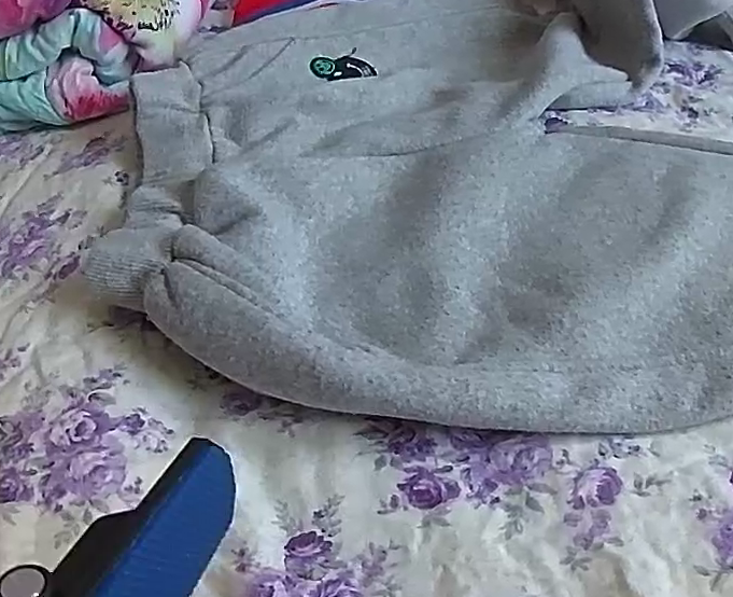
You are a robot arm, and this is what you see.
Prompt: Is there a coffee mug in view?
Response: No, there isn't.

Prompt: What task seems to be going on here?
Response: Handling or folding clothes

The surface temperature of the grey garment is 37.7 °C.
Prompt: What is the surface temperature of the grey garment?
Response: 37.7 °C

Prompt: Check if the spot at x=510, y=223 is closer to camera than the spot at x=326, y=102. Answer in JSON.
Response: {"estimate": true}

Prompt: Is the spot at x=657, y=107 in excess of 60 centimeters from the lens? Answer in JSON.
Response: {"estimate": false}

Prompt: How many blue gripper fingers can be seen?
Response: One

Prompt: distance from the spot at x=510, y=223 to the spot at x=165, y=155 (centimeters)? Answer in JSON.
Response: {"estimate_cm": 20.2}

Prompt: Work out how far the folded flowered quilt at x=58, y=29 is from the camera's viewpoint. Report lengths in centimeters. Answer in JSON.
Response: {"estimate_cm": 42.8}

